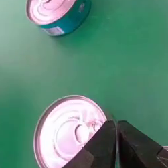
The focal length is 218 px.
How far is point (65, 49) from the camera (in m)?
0.29
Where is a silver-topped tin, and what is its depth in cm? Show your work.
Position in the image: (64, 133)
Endpoints: (35, 157), (92, 100)
Apparent size = sqrt((92 - 35)^2 + (157 - 100)^2) = 81 px
Real size: about 8.2 cm
Distance = focal length * real size / apparent size = 218 * 8.2 / 81 = 22.1 cm
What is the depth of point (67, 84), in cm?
27.1
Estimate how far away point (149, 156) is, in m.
0.07
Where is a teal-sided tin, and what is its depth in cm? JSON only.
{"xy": [58, 2], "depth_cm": 27.7}
